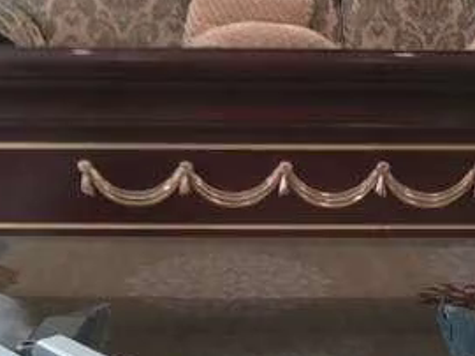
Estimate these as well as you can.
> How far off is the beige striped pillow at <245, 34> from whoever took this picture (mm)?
2036 mm
